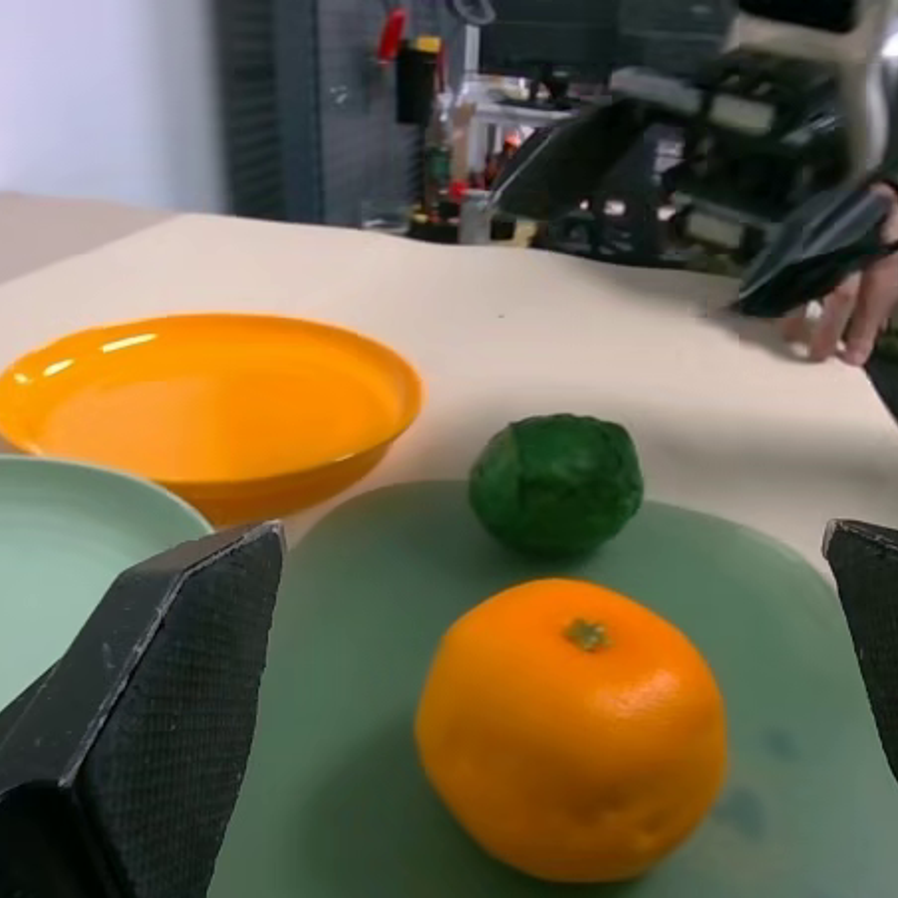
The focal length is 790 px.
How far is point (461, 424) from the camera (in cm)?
40.1
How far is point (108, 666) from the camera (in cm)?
6.4
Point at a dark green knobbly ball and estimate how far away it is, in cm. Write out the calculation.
Location: (557, 481)
Edges: (467, 487), (642, 487)
Size in pixels = 642 - 467 = 175 px
Physical size ≈ 6.6 cm
Depth = focal length * physical size / size in pixels = 790 * 6.6 / 175 = 29.8 cm
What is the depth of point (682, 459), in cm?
38.3
